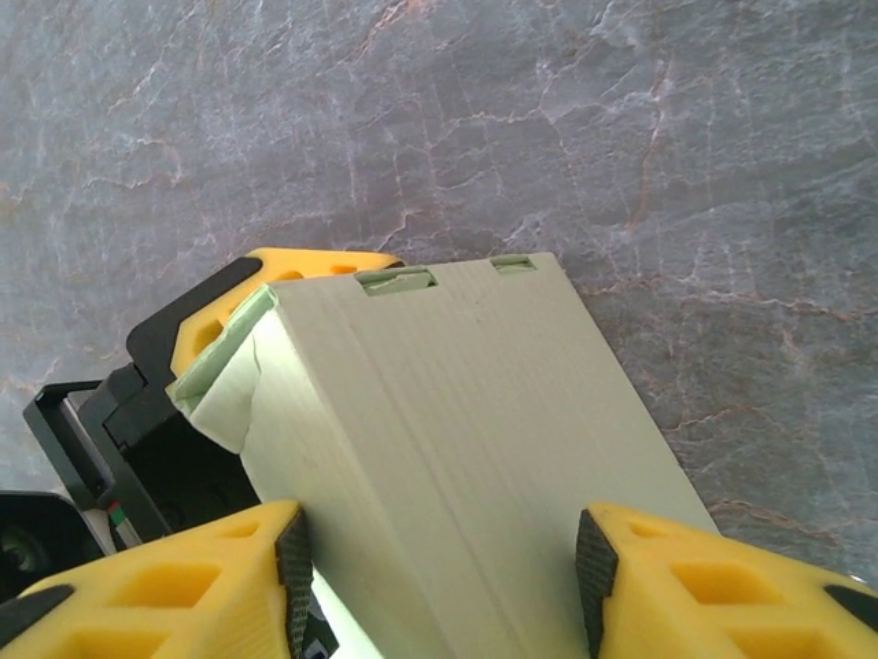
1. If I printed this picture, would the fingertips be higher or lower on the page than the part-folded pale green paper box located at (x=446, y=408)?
Lower
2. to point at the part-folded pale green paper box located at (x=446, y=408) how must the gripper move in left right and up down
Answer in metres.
Left by 0.000 meters and up by 0.018 meters
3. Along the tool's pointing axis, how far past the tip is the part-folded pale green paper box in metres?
0.010 meters
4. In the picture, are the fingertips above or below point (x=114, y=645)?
Above
